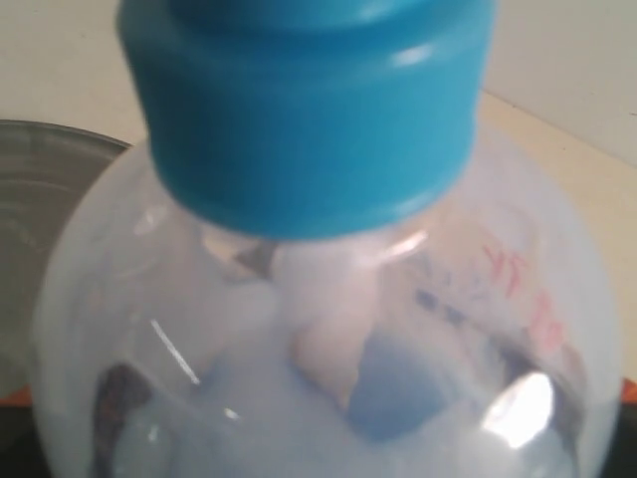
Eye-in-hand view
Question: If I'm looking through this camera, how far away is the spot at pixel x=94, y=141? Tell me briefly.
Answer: About 28.2 centimetres.

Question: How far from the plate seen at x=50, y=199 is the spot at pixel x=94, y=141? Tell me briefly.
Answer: roughly 4.3 centimetres

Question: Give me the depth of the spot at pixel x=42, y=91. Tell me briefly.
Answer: 31.4 centimetres or so.

